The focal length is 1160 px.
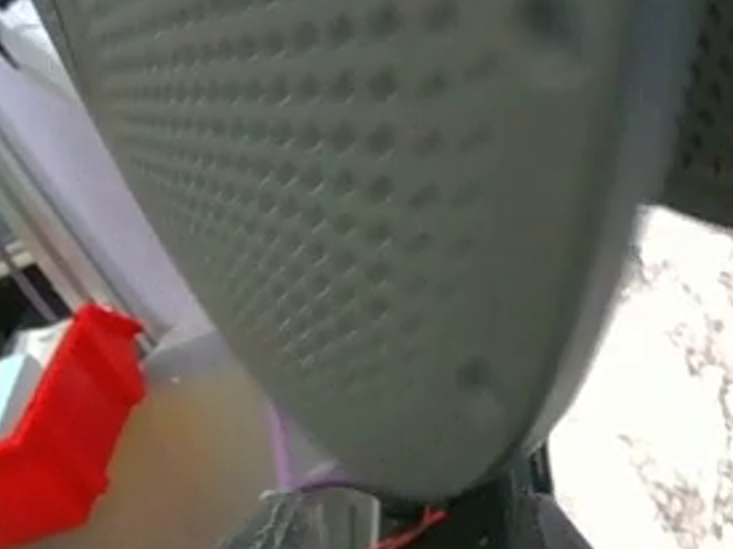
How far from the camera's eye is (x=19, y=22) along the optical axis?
57.8 cm

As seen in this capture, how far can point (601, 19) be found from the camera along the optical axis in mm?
50

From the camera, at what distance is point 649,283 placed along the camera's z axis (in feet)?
2.123

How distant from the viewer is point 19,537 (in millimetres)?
728

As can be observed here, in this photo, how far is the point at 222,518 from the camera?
654 mm

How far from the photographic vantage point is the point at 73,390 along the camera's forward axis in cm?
73.7

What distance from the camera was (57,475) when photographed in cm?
70.5

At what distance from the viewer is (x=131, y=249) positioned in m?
0.843
